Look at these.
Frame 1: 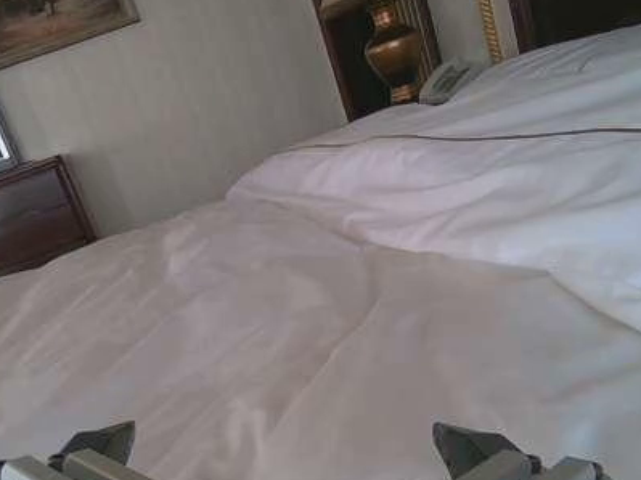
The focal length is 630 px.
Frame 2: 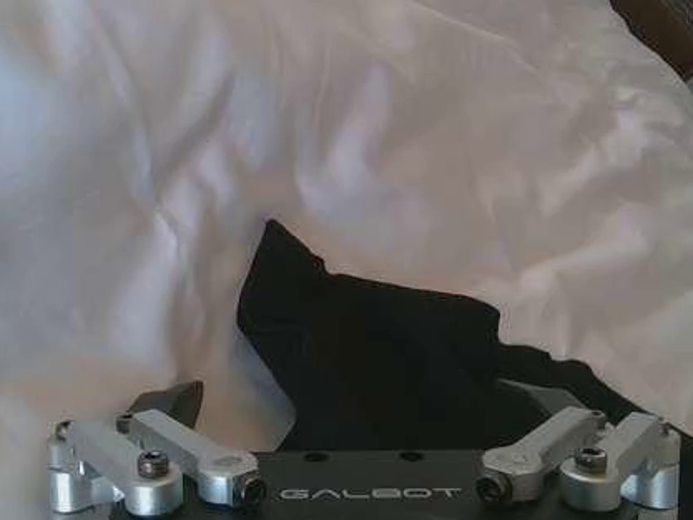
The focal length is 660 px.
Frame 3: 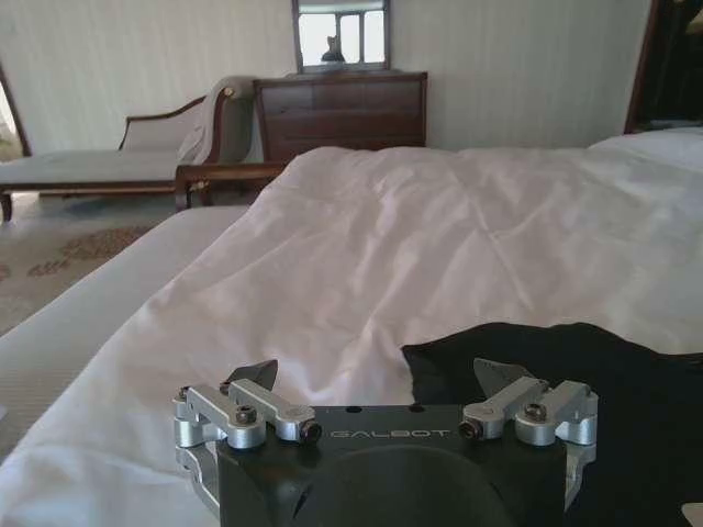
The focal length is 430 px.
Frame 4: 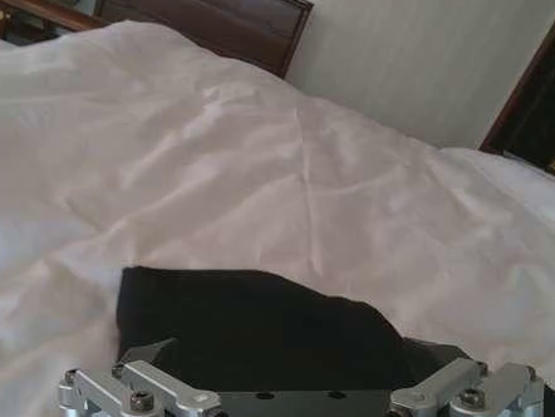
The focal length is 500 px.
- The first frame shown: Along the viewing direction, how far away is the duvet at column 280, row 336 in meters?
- 0.56 m.
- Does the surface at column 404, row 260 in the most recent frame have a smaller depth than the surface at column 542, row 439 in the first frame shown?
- No.
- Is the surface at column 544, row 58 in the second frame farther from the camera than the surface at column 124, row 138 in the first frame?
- No.
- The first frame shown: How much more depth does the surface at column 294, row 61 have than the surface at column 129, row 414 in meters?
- 3.11 m.
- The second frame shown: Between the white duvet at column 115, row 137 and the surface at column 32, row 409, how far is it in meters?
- 0.08 m.
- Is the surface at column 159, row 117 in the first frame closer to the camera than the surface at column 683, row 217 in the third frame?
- No.
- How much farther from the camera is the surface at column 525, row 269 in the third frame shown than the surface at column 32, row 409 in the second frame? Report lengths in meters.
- 0.43 m.
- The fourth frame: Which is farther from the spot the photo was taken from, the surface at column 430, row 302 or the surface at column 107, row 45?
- The surface at column 107, row 45.
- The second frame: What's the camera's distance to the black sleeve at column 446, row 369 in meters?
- 0.27 m.
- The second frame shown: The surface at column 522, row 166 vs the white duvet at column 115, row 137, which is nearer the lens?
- The white duvet at column 115, row 137.
